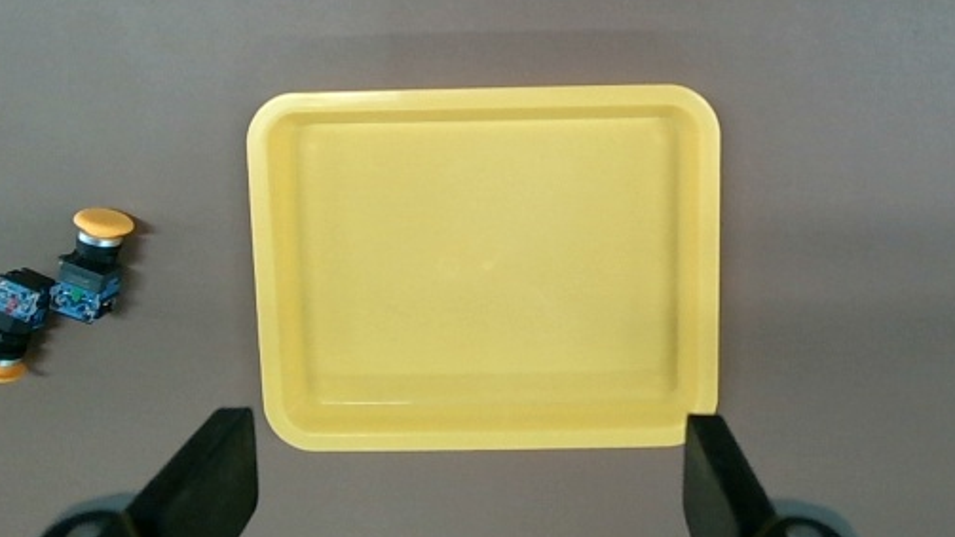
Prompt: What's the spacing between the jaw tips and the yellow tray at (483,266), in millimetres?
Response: 390 millimetres

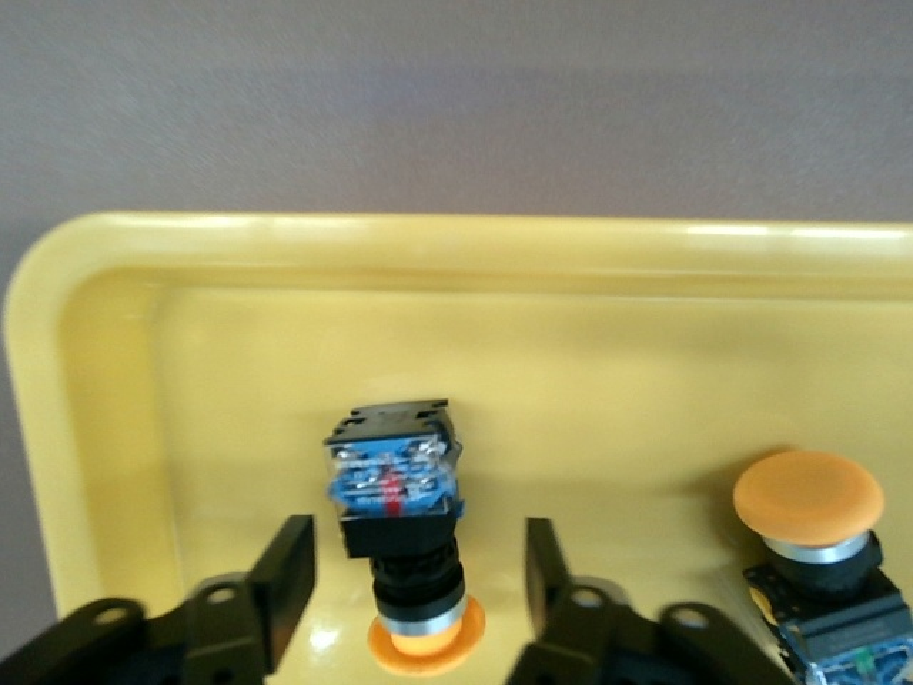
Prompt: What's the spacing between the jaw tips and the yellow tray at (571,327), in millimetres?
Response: 81 millimetres

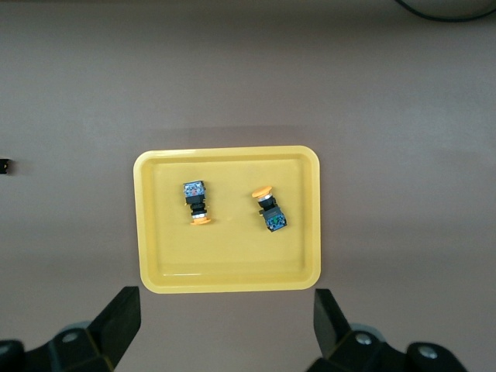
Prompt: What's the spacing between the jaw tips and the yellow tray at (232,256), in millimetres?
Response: 420 millimetres

